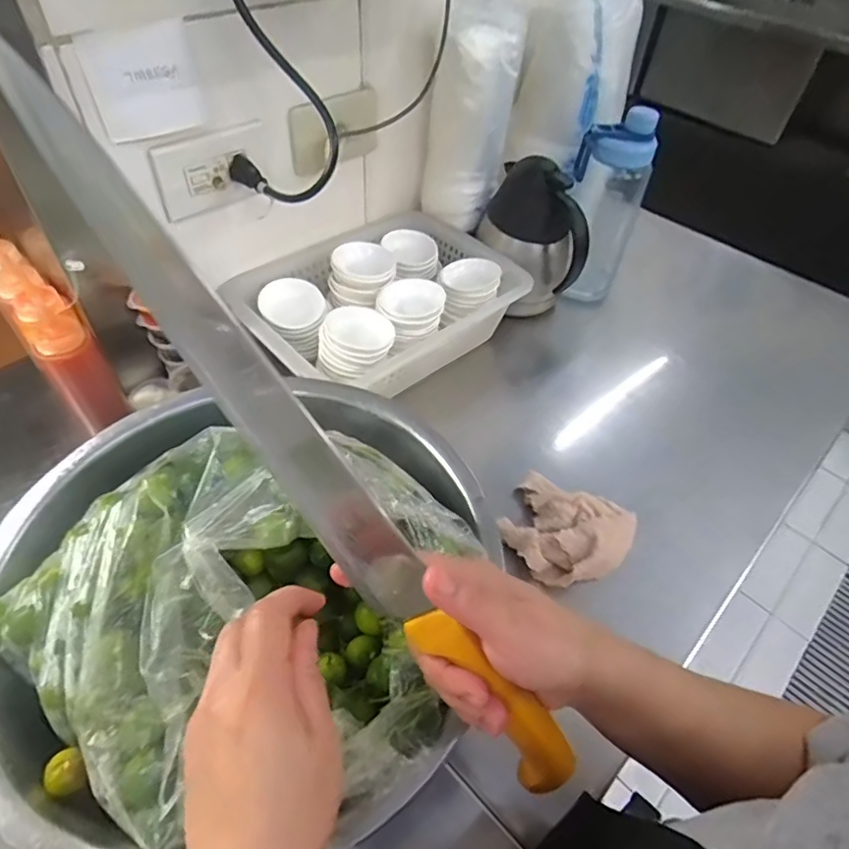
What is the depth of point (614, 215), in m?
0.733
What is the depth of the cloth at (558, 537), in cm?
53.7
